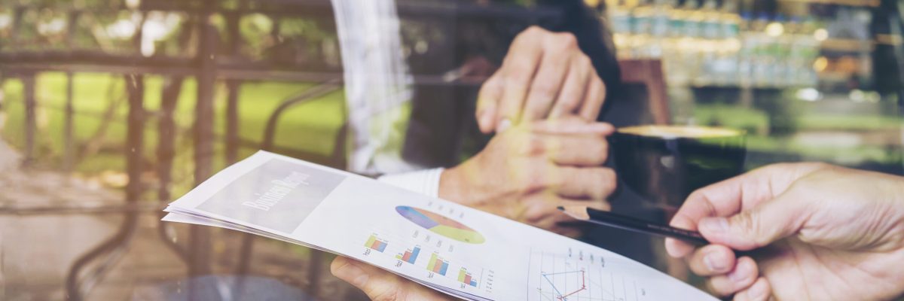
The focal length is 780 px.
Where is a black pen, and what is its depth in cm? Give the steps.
Position in the image: (632, 224)
Edge pixels: (560, 208), (708, 242)
Apparent size = √((708 - 560)² + (242 - 208)²) = 152 px
Real size ≈ 10.8 cm
Depth = focal length × real size / apparent size = 780 × 10.8 / 152 = 55.4 cm
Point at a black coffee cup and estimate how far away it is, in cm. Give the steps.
Position in the image: (675, 160)
Edge pixels: (615, 164), (746, 155)
Apparent size = √((746 - 615)² + (164 - 155)²) = 131 px
Real size ≈ 11.2 cm
Depth = focal length × real size / apparent size = 780 × 11.2 / 131 = 66.7 cm
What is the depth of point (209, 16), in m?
0.967
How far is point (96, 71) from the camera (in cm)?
92.4
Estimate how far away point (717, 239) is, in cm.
54.8
